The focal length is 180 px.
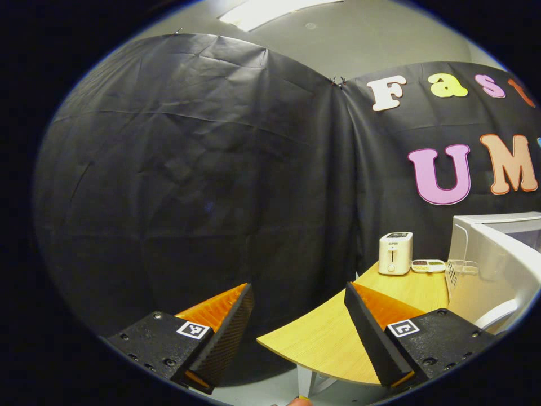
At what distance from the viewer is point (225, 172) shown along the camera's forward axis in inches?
20.59

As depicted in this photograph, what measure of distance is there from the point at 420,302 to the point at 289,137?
0.769 metres

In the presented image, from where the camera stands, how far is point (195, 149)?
480 mm

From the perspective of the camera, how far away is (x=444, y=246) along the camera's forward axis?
19.24 inches

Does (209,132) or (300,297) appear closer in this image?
(209,132)

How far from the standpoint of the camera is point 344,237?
77.9 cm

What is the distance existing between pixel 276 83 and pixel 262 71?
0.331 feet

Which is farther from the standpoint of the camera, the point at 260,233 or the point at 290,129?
the point at 290,129

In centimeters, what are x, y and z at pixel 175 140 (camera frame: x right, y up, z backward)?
(-28.5, 20.5, -44.9)

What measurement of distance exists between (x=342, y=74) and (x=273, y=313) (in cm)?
172.8

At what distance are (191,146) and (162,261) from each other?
373 millimetres

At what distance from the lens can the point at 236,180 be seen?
0.539 meters

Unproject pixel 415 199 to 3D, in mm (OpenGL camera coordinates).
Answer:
(648, 23, -620)

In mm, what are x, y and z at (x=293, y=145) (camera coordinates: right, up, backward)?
(84, 256, -665)

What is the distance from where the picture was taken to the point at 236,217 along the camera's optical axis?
53.0 centimetres

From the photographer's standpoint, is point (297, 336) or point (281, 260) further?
point (281, 260)

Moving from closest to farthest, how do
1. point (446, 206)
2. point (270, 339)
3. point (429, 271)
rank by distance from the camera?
point (270, 339) < point (429, 271) < point (446, 206)

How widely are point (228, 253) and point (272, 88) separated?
747 millimetres

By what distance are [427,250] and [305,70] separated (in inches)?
50.59

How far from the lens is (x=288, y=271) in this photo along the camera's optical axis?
1.960 ft

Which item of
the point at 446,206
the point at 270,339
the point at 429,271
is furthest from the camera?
the point at 446,206

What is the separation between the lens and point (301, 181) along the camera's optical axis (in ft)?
2.192

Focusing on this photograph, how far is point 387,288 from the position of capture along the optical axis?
16.19 inches
